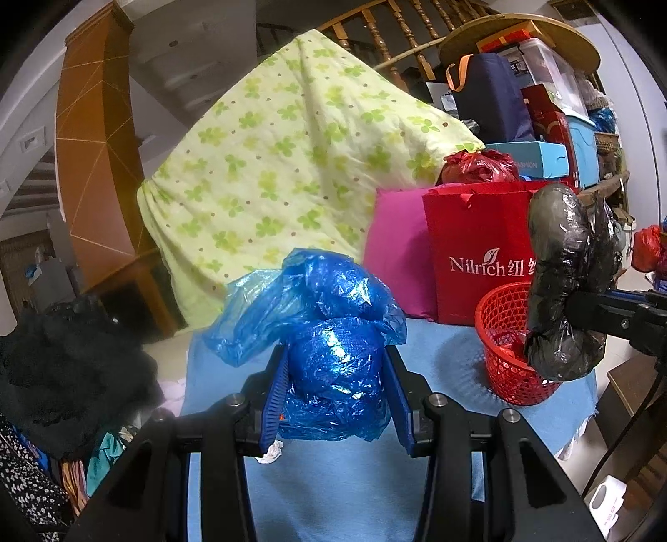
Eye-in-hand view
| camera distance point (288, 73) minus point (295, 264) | 82 cm |
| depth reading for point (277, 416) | 8 cm |
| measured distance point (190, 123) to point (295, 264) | 443 cm |
